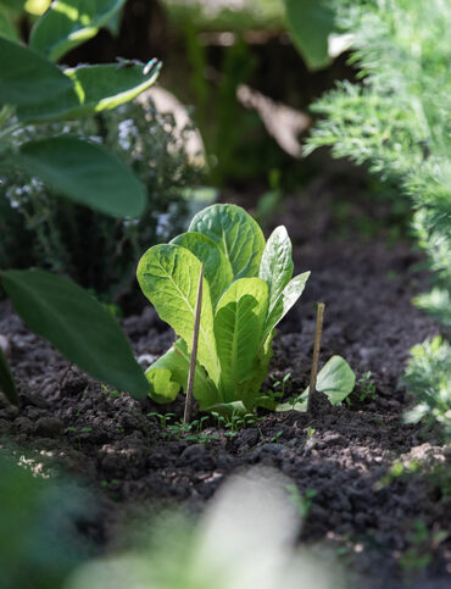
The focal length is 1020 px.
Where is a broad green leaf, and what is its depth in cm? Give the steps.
Pixel: (92, 92)
Edge pixels: (18, 116), (160, 68)
Size in pixels = √((160 − 18)² + (116 − 68)²) = 150 px
Real size ≈ 9.2 cm
Distance from the camera = focal length × real size ÷ size in pixels = 1020 × 9.2 ÷ 150 = 62.6 cm
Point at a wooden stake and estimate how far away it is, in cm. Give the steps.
Pixel: (194, 350)
Edge pixels: (187, 422), (202, 264)
Size in pixels = √((202 − 187)² + (422 − 264)²) = 159 px
Real size ≈ 10.3 cm
Distance from the camera = focal length × real size ÷ size in pixels = 1020 × 10.3 ÷ 159 = 66.1 cm
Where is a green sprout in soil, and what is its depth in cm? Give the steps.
Pixel: (226, 312)
Edge pixels: (199, 212), (252, 410)
Size in pixels = √((252 − 199)² + (410 − 212)²) = 205 px
Real size ≈ 13.5 cm
Distance from the camera = focal length × real size ÷ size in pixels = 1020 × 13.5 ÷ 205 = 67.2 cm
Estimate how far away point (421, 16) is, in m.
0.637
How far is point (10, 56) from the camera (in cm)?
56.4
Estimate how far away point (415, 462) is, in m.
0.587
